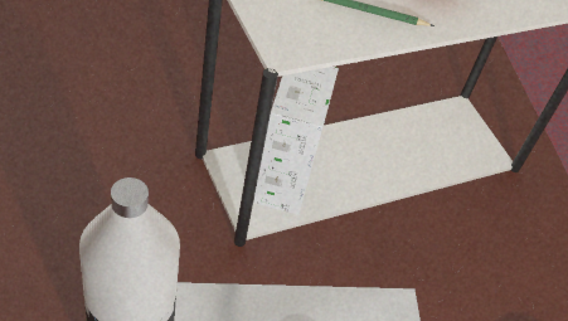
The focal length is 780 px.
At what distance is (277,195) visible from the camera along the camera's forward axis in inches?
40.14

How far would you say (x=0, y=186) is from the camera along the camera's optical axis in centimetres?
100.8

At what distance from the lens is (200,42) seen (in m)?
1.237

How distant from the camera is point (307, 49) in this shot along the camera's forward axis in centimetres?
81.3

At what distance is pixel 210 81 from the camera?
3.198 feet

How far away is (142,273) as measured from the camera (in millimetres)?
677

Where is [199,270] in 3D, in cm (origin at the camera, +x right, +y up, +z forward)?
(-10.4, -13.6, 97.1)

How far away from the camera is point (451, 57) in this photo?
1306 mm

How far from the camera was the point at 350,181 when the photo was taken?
109.1cm

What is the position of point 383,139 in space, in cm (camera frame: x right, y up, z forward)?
(14.7, 3.1, 115.4)

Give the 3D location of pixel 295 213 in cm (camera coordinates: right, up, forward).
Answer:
(1.5, -7.0, 103.9)

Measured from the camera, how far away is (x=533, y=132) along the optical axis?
109.6 centimetres
